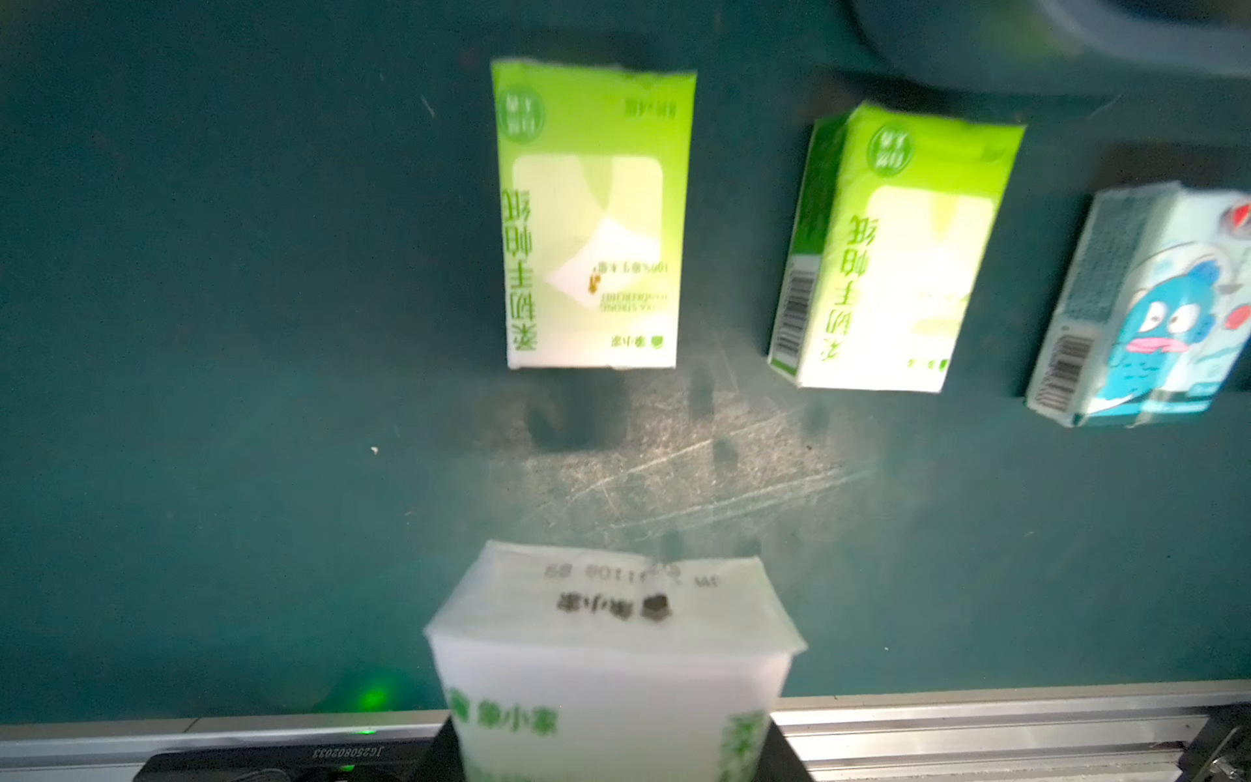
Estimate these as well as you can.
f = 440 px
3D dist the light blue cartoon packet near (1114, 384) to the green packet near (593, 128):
19.2 cm
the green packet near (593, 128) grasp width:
5.0 cm
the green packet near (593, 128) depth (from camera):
11.3 cm
